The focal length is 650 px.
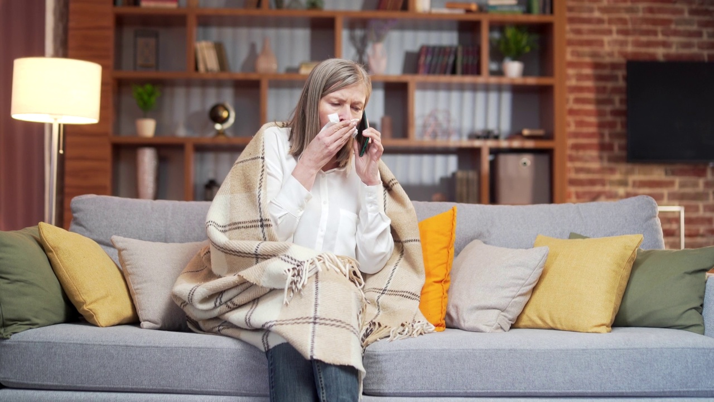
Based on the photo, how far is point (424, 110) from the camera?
4406 millimetres

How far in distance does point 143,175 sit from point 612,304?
3070 millimetres

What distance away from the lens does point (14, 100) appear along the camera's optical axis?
2826 millimetres

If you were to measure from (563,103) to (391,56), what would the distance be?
3.85 feet

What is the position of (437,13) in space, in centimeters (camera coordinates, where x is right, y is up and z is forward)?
(51, 120, 412)

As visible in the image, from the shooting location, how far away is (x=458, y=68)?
421cm

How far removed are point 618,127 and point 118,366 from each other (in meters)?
3.91

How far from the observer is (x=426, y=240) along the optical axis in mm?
2105

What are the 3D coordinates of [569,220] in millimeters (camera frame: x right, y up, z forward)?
(754, -70, 2299)

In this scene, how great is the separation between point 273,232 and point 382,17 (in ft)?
8.92

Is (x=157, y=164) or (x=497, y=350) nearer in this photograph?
(x=497, y=350)

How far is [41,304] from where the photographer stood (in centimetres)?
182

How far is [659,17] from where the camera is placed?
4.60 meters

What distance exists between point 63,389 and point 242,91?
2.87 meters

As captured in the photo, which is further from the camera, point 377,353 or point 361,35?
point 361,35

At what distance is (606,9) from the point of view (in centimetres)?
459

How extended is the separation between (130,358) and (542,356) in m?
1.09

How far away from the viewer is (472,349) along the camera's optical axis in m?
1.72

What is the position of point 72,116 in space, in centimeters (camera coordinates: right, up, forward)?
(-128, 38, 290)

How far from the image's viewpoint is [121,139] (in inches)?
158

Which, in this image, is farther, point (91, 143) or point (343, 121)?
point (91, 143)
